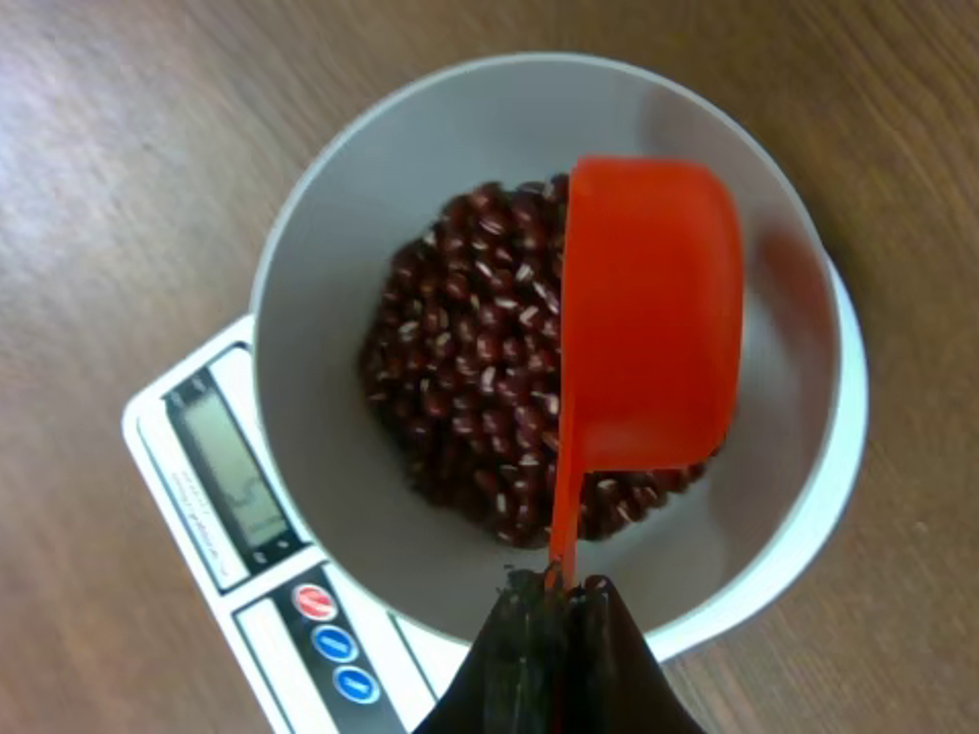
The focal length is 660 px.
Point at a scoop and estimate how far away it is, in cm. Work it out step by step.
Location: (651, 251)
Edge pixels: (562, 368), (738, 375)
Size in the image = sqrt((738 - 562)^2 + (375 - 368)^2) = 176 px
Actual size ≈ 3.1 cm
Depth = focal length * actual size / size in the image = 660 * 3.1 / 176 = 11.6 cm
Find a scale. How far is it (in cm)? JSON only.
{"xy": [347, 671], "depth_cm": 20.8}
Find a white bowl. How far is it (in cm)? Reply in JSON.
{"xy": [498, 119], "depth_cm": 14.6}
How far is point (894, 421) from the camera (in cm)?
20.3
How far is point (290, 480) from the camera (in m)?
0.139
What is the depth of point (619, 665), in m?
0.065
